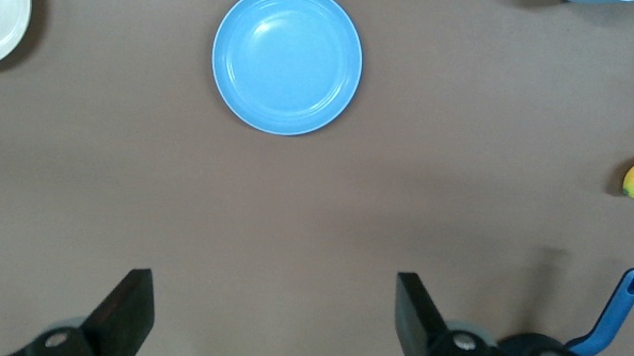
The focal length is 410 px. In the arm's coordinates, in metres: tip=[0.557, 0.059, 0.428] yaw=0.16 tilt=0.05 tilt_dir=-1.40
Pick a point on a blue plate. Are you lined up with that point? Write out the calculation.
Blue plate: at (287, 54)
Where the gripper would land: (294, 125)
Gap right in the picture: about -0.009 m
Gap up in the picture: about 0.098 m
Picture right, in the arm's axes = (cos(yaw), sin(yaw)) = (cos(0.16), sin(0.16)) = (0.987, 0.159)
Picture up, in the arm's axes = (-sin(yaw), cos(yaw)) = (-0.159, 0.987)
Move = gap right * picture right + gap up * picture up = -0.009 * (0.987, 0.159) + 0.098 * (-0.159, 0.987) = (-0.024, 0.095) m
Goal = tip + move = (0.557, 0.059) + (-0.024, 0.095) = (0.533, 0.154) m
Length of the move = sqrt((-0.024)^2 + 0.095^2) = 0.098 m
Lined up (within 0.02 m)? 0.098 >= 0.02, so no
